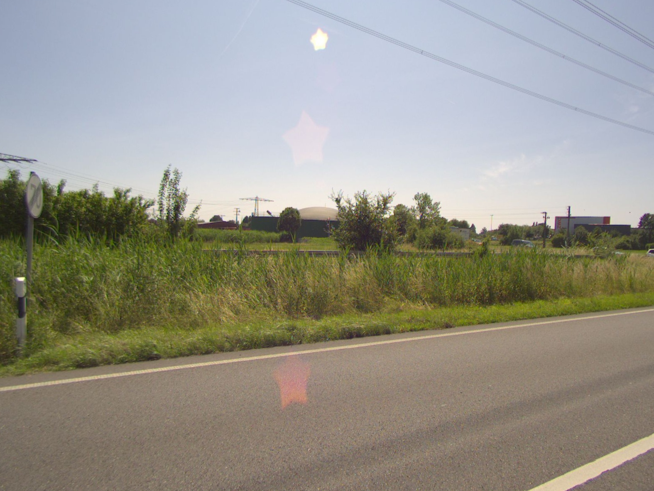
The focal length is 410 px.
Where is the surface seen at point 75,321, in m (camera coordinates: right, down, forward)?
(-4.51, 1.32, 7.21)

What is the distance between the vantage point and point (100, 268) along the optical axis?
26.5ft

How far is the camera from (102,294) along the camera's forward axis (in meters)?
7.58

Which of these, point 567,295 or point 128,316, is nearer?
point 128,316

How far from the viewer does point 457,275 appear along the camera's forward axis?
11404mm

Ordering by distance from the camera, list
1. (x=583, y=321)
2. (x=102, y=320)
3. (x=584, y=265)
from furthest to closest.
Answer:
1. (x=584, y=265)
2. (x=583, y=321)
3. (x=102, y=320)

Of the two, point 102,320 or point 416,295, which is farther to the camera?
point 416,295

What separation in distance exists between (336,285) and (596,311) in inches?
264

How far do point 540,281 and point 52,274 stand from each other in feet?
43.7

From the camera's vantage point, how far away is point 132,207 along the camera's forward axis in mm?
14723

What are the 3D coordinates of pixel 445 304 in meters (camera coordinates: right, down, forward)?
(3.19, 1.51, 11.09)

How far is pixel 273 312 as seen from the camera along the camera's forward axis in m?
8.76

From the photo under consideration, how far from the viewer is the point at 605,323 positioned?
8.81 m

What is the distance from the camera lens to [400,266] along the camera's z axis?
39.0ft

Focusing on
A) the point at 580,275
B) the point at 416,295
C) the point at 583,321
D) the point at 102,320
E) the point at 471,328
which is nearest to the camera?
the point at 102,320

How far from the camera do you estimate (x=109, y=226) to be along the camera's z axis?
45.8 ft

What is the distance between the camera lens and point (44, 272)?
788cm

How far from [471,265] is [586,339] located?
5272 millimetres

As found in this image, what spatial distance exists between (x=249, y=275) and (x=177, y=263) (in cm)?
198

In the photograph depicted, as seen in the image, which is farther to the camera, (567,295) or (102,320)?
(567,295)

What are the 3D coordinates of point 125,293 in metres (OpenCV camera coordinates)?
(-3.73, 0.85, 7.46)

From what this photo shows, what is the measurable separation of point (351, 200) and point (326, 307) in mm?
11254

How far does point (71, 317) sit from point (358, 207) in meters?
14.8
